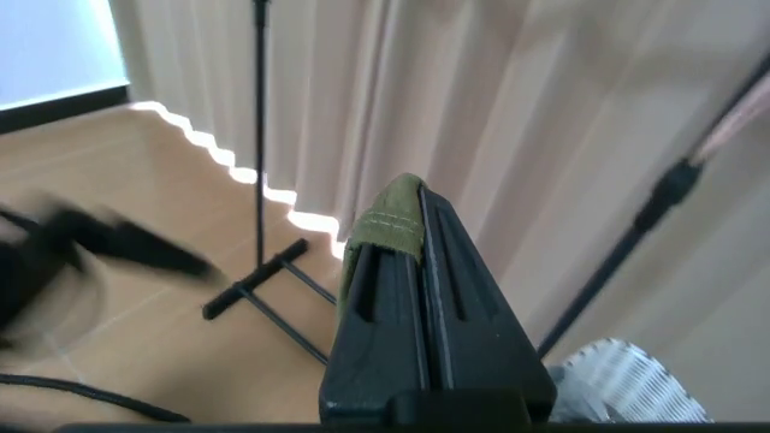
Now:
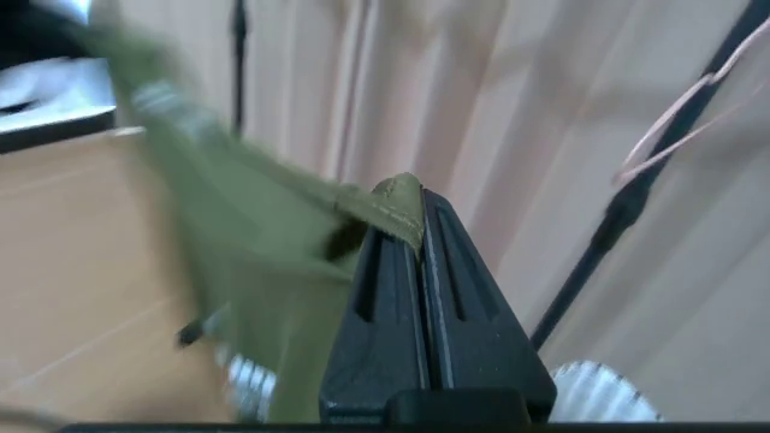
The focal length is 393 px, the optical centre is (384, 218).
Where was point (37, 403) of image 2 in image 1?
[79, 378]
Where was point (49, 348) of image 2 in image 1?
[86, 326]
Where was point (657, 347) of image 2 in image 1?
[693, 323]
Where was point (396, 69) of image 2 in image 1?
[421, 39]
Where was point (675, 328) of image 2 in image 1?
[713, 305]
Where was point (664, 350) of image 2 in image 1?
[700, 327]
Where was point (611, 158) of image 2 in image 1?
[653, 128]
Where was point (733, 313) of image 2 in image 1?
out of view
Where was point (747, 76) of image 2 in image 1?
out of view
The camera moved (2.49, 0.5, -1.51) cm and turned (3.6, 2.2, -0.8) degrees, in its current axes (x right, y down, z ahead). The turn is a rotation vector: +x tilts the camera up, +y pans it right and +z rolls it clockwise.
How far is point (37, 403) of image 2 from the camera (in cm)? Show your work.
In image 1: (79, 378)
Lens distortion: small
Corrected for the turn = (79, 378) rotated by (-3.6, -2.2, 0.8) degrees = (42, 409)
Parallax in y = 409 - 403 = 6 px, too small to triangulate
Depth by eye ≈ 89.6 cm
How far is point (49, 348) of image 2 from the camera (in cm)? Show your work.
In image 1: (86, 326)
Lens distortion: small
Corrected for the turn = (86, 326) rotated by (-3.6, -2.2, 0.8) degrees = (53, 352)
Parallax in x = 53 - 49 = 4 px, too small to triangulate
Depth by eye ≈ 99.5 cm
